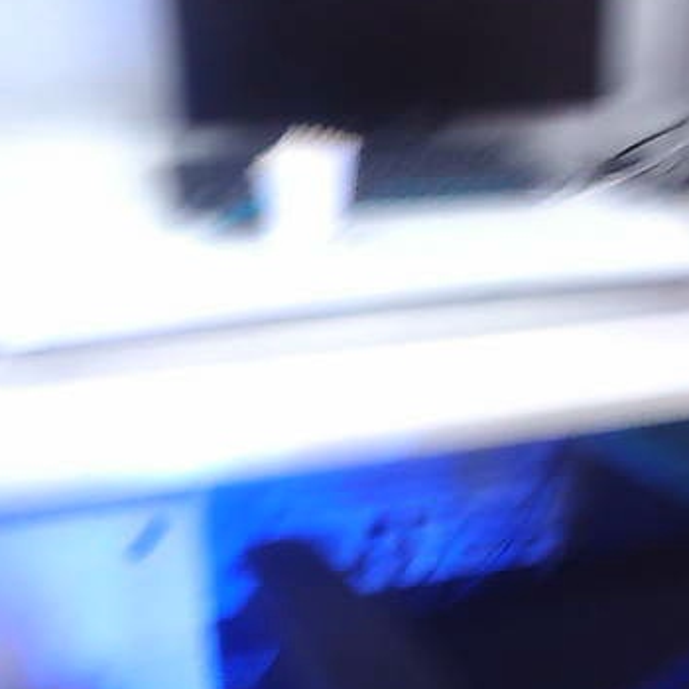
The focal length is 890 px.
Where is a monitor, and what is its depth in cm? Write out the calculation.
Location: (339, 24)
Edge pixels: (180, 27), (599, 27)
Size in pixels = 599 - 180 = 419 px
Real size ≈ 50.8 cm
Depth = focal length * real size / size in pixels = 890 * 50.8 / 419 = 107.9 cm
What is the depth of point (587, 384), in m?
0.705
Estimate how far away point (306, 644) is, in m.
0.604
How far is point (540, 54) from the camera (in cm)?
110.5
